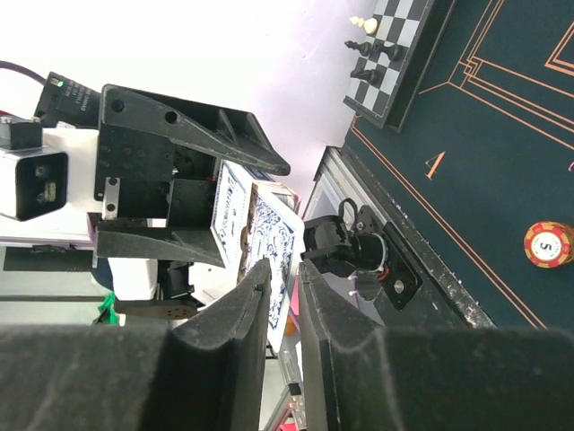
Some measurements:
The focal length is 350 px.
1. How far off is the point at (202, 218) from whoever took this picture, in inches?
The depth is 10.1 in.
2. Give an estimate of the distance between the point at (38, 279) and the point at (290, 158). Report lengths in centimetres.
That's roughly 312.7 cm.
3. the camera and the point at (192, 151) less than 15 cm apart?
No.
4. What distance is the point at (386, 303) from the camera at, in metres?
Roughly 0.582 m from the viewpoint.
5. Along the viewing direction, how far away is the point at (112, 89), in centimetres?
Estimated at 20.7 cm.
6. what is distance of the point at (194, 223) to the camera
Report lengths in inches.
About 10.1 in.
